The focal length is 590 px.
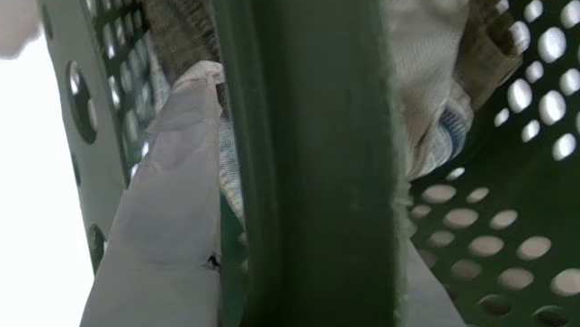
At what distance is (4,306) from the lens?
503 millimetres

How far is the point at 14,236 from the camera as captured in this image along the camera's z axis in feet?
1.61

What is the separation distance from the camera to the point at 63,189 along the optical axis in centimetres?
49.5

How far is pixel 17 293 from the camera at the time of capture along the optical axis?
1.652 ft

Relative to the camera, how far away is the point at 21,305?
0.51 m
